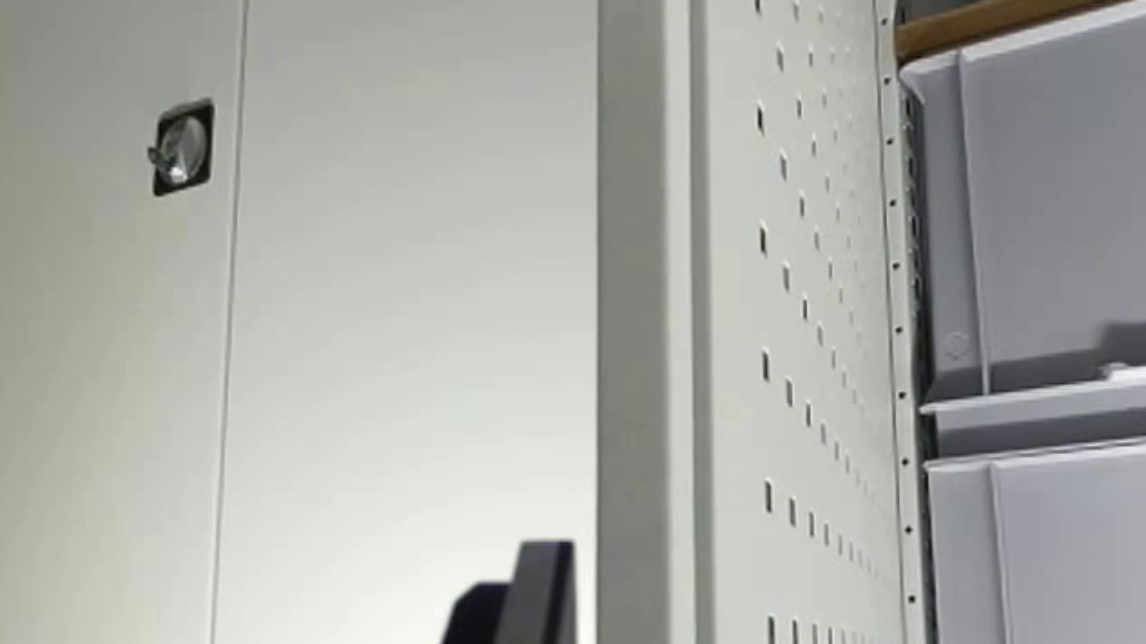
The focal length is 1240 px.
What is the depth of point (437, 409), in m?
1.09
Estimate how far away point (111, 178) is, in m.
1.37
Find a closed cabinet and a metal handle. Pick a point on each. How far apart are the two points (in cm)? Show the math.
Closed cabinet: at (410, 236), depth ≈ 113.7 cm
Metal handle: at (184, 149), depth ≈ 131.5 cm
Difference in the image plane ≈ 30.1 cm
Depth difference = 131.5 - 113.7 = 17.8 cm
Distance = √(difference in the image plane² + depth difference²) = √(30.1² + 17.8²) = 35.0 cm
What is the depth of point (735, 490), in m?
0.29
